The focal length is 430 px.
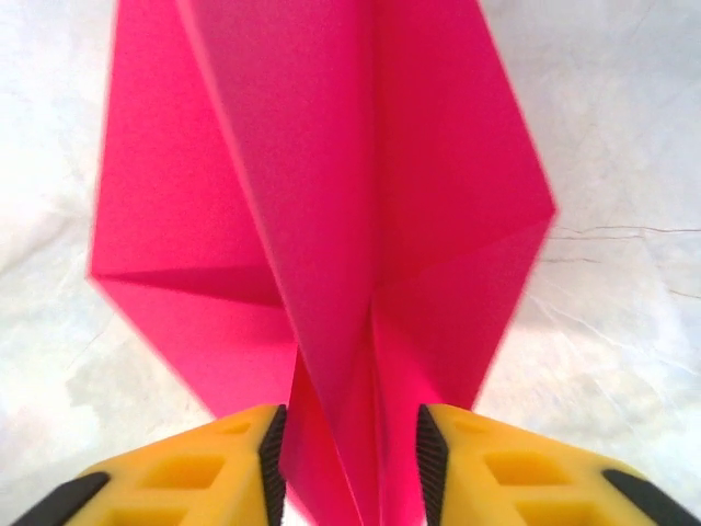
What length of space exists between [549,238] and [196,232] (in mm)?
90

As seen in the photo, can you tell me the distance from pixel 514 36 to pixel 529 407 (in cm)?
9.7

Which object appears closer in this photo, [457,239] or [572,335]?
[457,239]

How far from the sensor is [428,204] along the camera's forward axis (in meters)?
0.094

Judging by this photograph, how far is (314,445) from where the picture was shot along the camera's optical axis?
8.6 cm

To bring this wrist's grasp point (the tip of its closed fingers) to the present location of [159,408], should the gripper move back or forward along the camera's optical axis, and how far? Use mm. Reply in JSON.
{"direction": "forward", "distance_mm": 44}

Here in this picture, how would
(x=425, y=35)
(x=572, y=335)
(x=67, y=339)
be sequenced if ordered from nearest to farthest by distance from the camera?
(x=425, y=35) → (x=572, y=335) → (x=67, y=339)

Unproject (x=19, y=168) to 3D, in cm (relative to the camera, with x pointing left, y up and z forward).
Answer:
(9.6, 2.8, 12.6)

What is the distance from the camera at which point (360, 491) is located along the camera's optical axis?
3.73 inches

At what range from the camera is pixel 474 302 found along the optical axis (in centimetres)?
9.5

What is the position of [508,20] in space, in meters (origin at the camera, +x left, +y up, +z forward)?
(-0.039, 0.058, 0.101)

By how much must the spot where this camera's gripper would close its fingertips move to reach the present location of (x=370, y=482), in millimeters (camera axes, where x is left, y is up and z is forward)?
(-4, -14, 4)

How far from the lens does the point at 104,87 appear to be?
11.8 cm

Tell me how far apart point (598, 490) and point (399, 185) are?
2.56 inches

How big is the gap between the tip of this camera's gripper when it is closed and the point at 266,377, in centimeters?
3.0

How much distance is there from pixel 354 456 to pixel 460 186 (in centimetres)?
6.2

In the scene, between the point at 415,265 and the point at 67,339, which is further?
the point at 67,339

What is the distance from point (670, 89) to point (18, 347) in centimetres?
19.9

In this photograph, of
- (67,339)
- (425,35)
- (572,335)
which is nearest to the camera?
(425,35)

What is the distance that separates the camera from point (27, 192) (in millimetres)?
127

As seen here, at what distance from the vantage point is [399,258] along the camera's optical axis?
0.321ft

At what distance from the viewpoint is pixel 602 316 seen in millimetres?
113

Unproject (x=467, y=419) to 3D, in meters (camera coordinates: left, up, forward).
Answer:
(-0.023, -0.029, 0.080)

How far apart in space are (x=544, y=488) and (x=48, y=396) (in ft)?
0.495

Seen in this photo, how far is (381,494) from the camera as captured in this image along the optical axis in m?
0.099

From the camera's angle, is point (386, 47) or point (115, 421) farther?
point (115, 421)

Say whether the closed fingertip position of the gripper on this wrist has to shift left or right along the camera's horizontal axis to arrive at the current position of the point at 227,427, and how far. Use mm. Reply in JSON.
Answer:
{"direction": "left", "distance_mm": 23}
